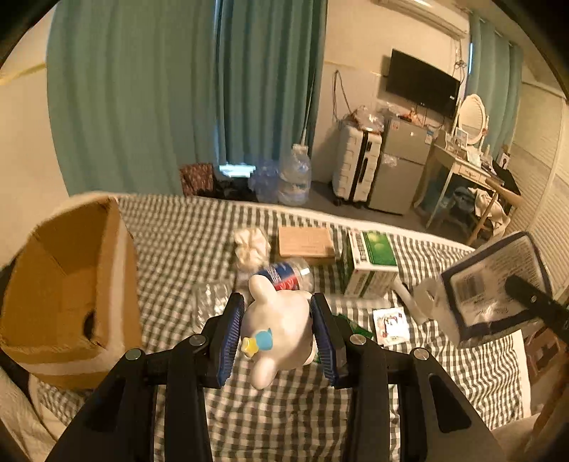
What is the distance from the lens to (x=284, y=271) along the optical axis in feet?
1.046

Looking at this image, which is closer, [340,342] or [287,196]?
[340,342]

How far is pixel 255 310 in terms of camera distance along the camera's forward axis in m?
0.098

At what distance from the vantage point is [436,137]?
140.2cm

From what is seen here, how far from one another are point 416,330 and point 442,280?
21.3cm

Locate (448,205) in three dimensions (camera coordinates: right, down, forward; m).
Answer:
(1.447, -0.317, 1.389)

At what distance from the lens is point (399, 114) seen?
1.285 meters

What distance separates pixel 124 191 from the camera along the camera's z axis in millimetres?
881

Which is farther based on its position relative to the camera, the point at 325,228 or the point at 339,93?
the point at 339,93

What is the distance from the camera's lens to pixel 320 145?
178.6cm

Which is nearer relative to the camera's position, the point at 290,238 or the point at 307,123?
the point at 290,238

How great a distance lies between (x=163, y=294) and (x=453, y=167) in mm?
1917

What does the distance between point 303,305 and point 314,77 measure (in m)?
1.953

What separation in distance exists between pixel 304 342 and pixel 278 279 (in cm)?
21.9

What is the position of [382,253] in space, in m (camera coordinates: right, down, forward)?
(0.170, 0.017, 0.322)

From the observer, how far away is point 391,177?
4.788 ft

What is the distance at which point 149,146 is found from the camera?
968 mm
